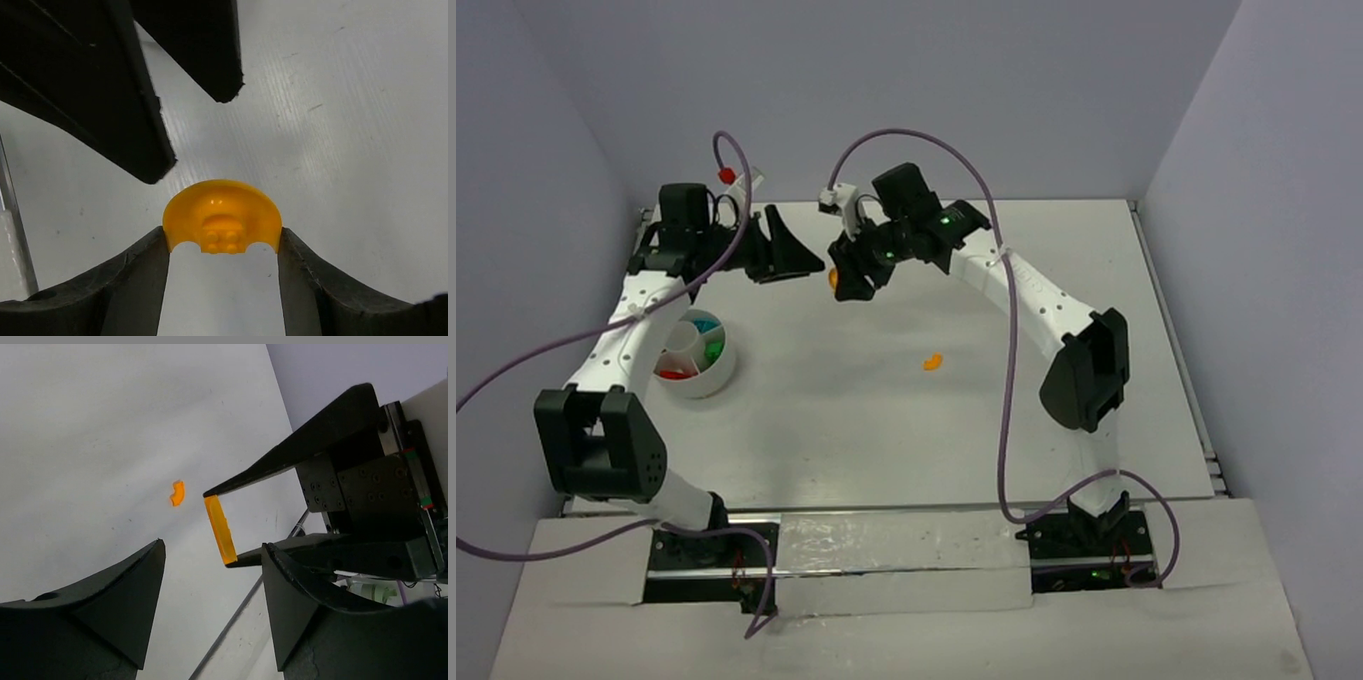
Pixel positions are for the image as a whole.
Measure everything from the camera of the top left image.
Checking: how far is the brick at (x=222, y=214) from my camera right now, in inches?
5.1 in.
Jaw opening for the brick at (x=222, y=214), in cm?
4.7 cm.
